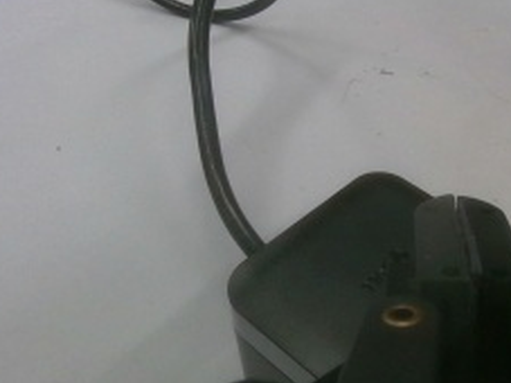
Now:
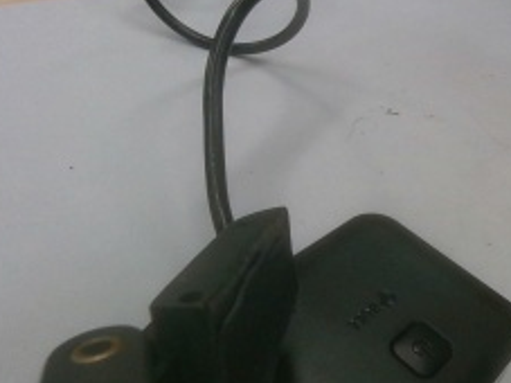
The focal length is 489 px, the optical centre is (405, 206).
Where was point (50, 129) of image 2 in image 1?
[32, 111]
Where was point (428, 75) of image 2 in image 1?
[420, 31]
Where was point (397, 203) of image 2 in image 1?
[398, 164]
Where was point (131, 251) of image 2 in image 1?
[129, 230]
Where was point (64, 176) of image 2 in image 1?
[52, 158]
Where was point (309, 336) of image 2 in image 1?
[322, 301]
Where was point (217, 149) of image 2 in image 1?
[208, 118]
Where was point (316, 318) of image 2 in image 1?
[327, 283]
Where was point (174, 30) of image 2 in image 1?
out of view
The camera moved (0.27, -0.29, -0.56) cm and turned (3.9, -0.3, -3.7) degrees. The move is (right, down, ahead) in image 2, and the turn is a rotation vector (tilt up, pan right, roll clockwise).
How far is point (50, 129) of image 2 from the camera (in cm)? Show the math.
In image 1: (32, 111)
Lens distortion: small
With the camera's turn undone = (32, 111) rotated by (-3.9, 0.3, 3.7) degrees = (46, 122)
Disparity in y = 122 − 129 = -7 px, too small to triangulate
Estimated depth ≈ 22.6 cm
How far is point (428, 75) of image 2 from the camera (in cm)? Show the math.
In image 1: (420, 31)
Lens distortion: small
With the camera's turn undone = (420, 31) rotated by (-3.9, 0.3, 3.7) degrees = (432, 69)
Disparity in y = 69 − 75 = -6 px, too small to triangulate
Estimated depth ≈ 33.9 cm
